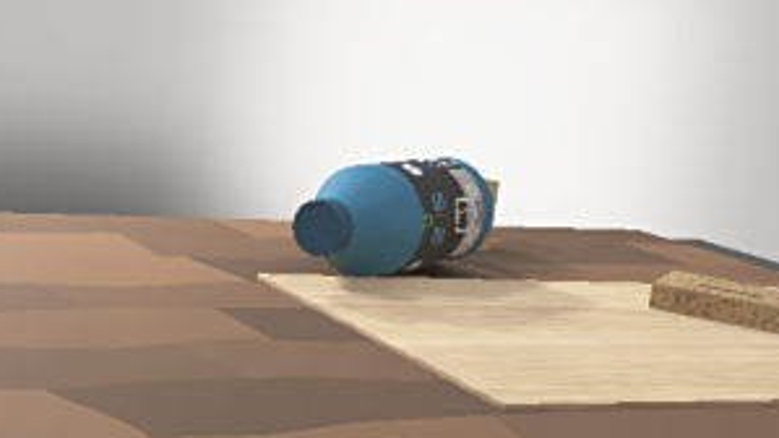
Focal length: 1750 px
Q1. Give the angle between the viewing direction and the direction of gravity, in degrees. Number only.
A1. 81

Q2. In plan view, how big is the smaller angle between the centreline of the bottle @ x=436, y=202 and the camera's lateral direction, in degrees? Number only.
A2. 61

